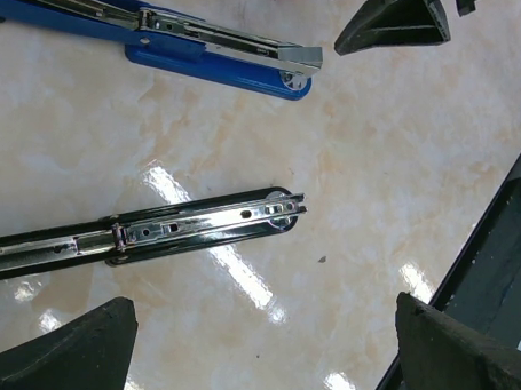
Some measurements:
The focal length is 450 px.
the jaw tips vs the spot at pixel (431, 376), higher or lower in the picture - Higher
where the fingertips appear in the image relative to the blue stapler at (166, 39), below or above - Below
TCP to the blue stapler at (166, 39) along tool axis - 21 centimetres
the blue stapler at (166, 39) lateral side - Left
